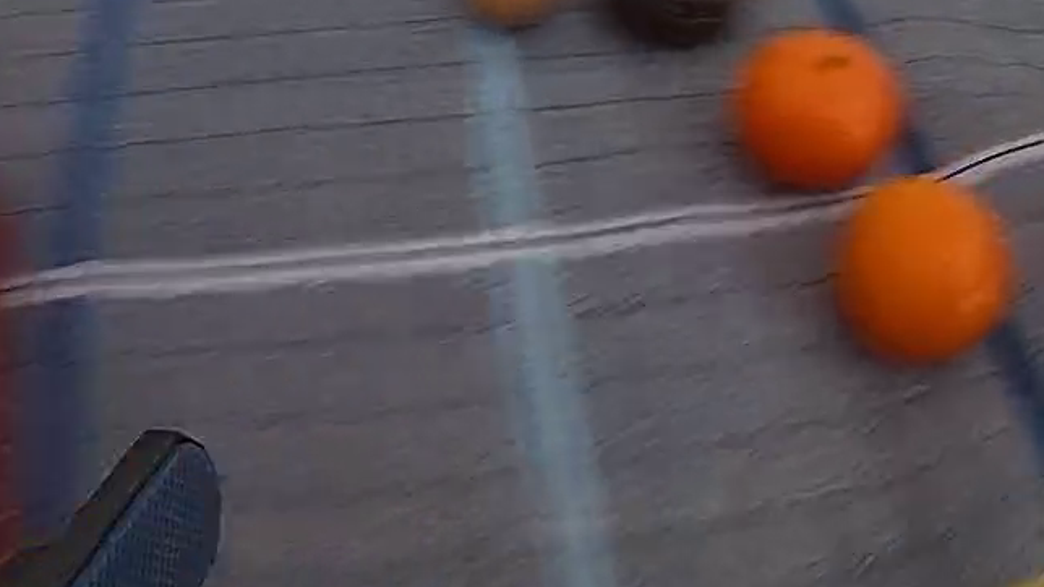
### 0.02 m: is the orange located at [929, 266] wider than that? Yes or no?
yes

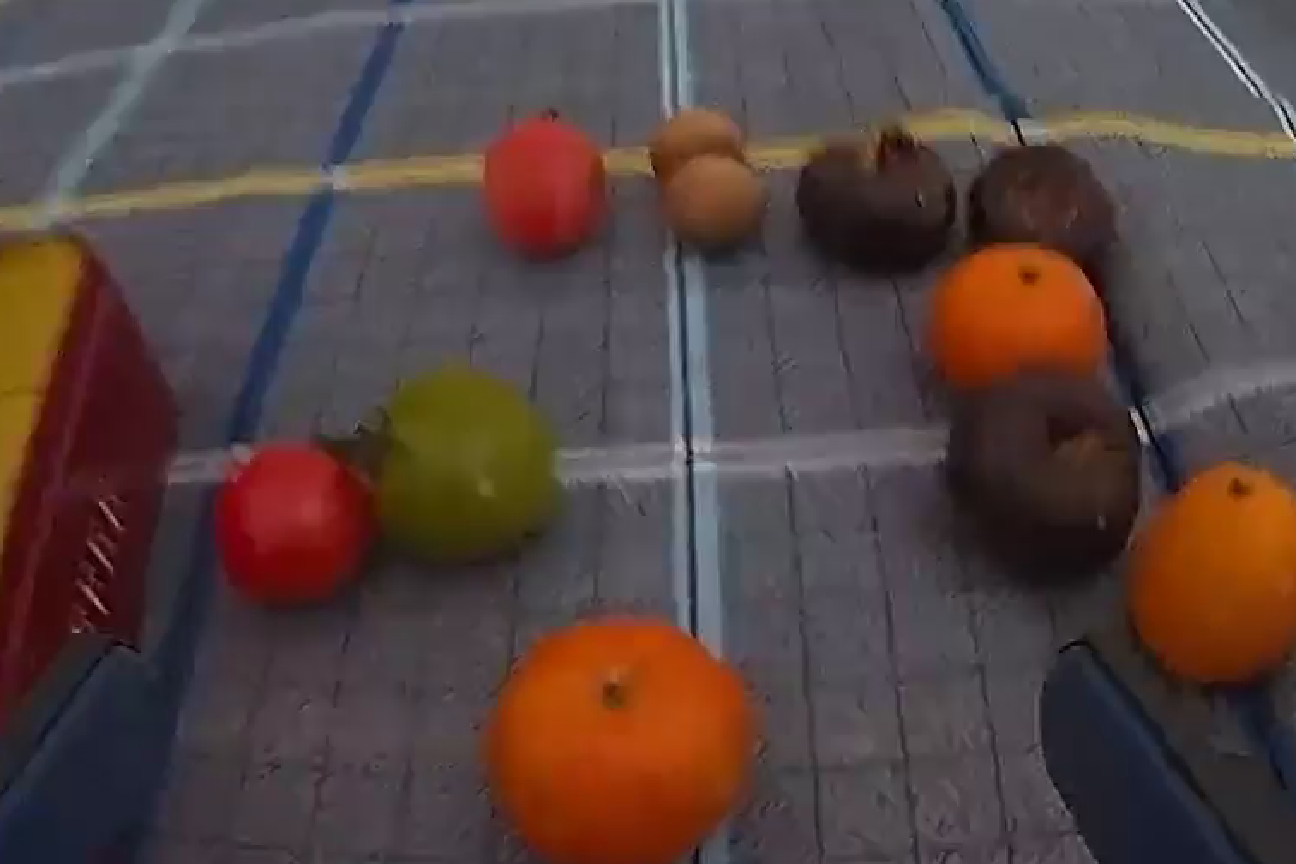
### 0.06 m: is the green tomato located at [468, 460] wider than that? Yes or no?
no

